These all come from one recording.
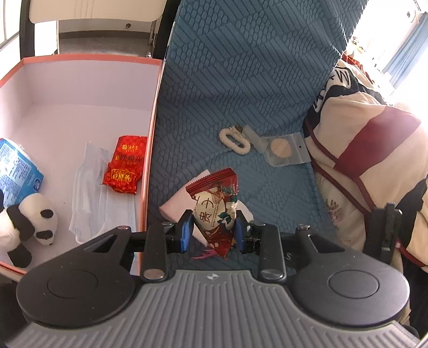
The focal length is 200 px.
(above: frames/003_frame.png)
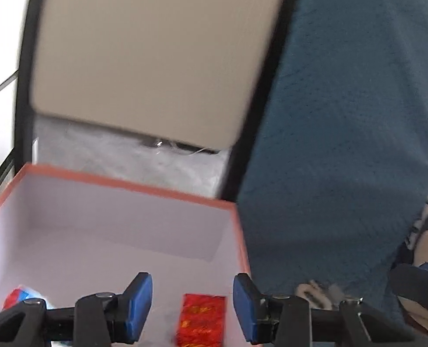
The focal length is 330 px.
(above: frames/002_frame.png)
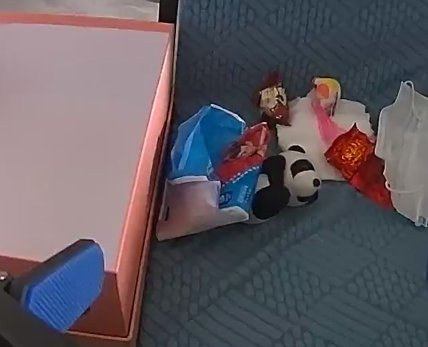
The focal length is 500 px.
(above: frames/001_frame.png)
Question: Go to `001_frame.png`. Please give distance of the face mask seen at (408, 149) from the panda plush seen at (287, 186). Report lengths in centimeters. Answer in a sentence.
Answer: In the real scene, the face mask seen at (408, 149) and the panda plush seen at (287, 186) are separated by 17.3 cm, point to point.

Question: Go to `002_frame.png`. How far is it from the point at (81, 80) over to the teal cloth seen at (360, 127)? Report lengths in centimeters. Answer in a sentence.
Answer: The point at (81, 80) and the teal cloth seen at (360, 127) are 39.2 cm apart.

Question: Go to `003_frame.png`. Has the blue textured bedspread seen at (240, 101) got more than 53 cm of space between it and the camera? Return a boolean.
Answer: False

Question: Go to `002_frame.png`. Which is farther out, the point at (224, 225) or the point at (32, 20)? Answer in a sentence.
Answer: Of the point at (224, 225) and the point at (32, 20), the one farther from the camera is the point at (224, 225).

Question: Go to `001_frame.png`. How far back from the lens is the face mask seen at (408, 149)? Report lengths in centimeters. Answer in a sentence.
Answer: The estimated depth of the face mask seen at (408, 149) from the camera is 57.1 cm.

